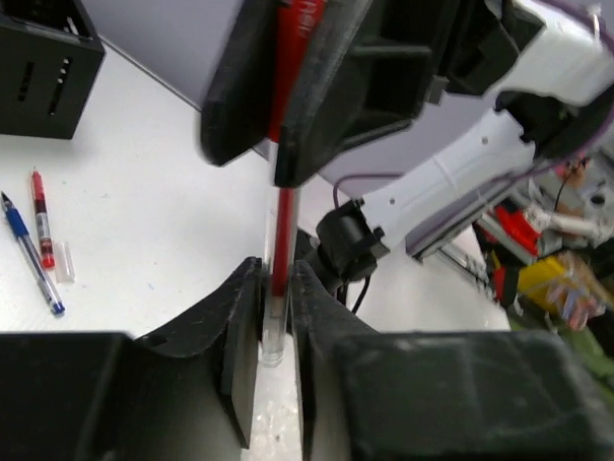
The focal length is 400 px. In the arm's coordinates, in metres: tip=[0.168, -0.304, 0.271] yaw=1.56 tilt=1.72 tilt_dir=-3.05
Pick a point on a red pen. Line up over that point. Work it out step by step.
Red pen: pixel (44, 238)
Where the gripper would land: below the picture
Error right in the picture ≈ -0.108 m
Error up in the picture ≈ 0.171 m
Picture right, in the arm's axes = (cos(yaw), sin(yaw)) = (cos(1.56), sin(1.56)) = (0.011, 1.000)
Picture up, in the arm's axes = (-sin(yaw), cos(yaw)) = (-1.000, 0.011)
Move = error right * picture right + error up * picture up = -0.108 * (0.011, 1.000) + 0.171 * (-1.000, 0.011) = (-0.172, -0.106) m
Goal = tip + move = (0.168, -0.304) + (-0.172, -0.106) = (-0.004, -0.410) m
Length of the move = sqrt((-0.172)^2 + (-0.106)^2) = 0.202 m
Lined up before moving (within 0.02 m)? 0.202 >= 0.02, so no
